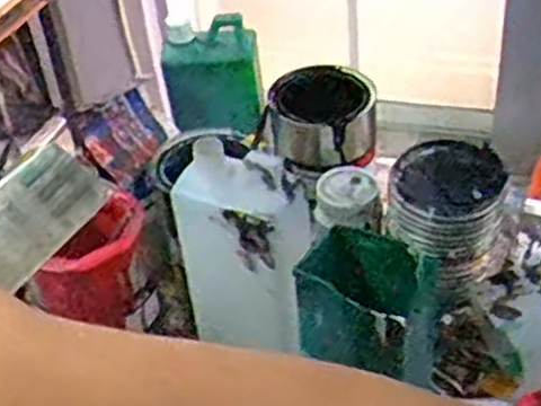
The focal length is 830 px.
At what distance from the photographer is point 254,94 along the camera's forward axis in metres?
0.83

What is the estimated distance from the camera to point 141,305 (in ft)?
2.49

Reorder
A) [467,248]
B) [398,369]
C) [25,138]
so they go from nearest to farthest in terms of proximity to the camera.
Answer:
[398,369]
[467,248]
[25,138]

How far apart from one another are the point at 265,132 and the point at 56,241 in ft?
1.66

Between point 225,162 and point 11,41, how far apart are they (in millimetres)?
1373

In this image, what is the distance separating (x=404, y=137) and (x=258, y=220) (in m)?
2.05

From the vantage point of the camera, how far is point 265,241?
0.64 meters

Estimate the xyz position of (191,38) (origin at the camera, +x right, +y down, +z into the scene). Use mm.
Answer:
(-78, -161, 820)

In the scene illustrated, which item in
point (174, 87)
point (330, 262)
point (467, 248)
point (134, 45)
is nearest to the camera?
point (330, 262)

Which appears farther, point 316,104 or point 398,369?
point 316,104

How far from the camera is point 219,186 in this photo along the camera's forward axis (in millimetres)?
638

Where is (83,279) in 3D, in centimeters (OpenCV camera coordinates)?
(-16.4, 6.7, 73.9)

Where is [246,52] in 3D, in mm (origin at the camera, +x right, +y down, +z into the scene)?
(-24, -151, 834)

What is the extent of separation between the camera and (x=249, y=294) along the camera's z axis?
2.292 ft

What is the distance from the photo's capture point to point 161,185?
0.79 meters

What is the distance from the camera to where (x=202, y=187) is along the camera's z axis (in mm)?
642

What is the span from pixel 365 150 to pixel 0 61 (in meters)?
1.30

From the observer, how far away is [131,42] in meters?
2.45

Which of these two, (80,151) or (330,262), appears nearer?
(330,262)

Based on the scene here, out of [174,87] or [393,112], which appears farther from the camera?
[393,112]

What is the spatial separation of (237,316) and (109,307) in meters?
0.12

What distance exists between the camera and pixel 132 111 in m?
0.82

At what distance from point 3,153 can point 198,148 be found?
1545mm
